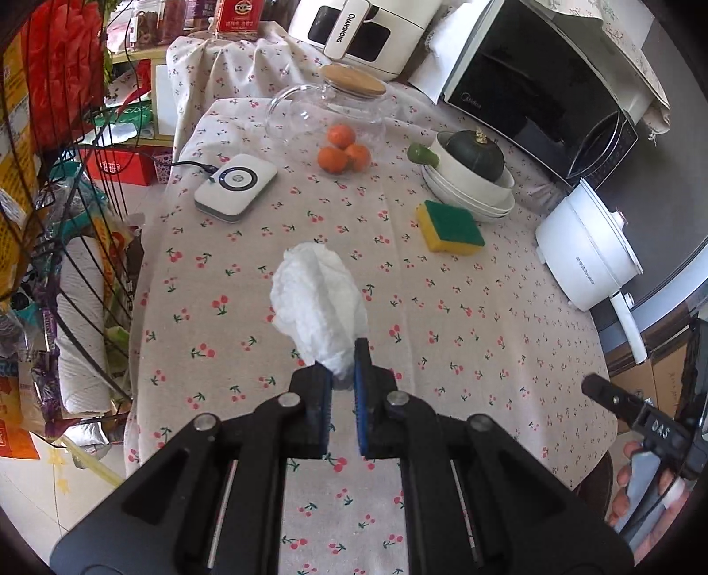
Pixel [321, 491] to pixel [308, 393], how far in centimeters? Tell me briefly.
They're about 13.2 centimetres apart.
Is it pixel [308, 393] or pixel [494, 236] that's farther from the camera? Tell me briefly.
Pixel [494, 236] is further away.
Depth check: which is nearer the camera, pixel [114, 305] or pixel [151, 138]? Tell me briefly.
Pixel [114, 305] is the nearer one.
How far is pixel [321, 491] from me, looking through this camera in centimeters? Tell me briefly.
It's roughly 15.0 centimetres from the lens.
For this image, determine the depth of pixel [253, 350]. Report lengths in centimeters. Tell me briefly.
19.1 centimetres.
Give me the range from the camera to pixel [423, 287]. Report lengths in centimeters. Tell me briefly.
Roughly 28.3 centimetres.
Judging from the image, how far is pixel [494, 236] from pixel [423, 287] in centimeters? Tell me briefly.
Looks like 20.0 centimetres.
